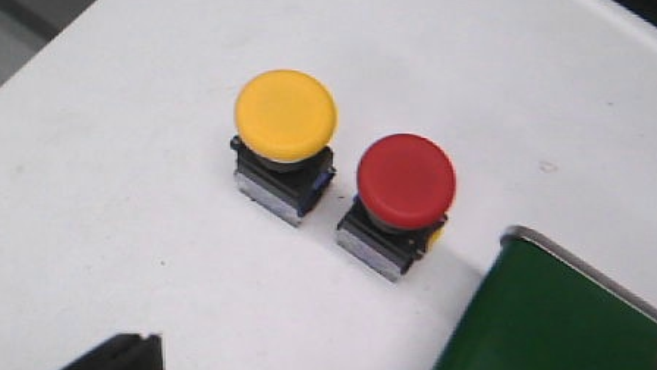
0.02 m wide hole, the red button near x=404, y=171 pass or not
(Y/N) N
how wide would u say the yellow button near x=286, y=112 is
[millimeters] 37
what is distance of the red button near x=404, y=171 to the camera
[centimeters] 26.8
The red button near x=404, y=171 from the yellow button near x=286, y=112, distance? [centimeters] 4.9
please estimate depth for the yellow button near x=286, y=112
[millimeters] 268
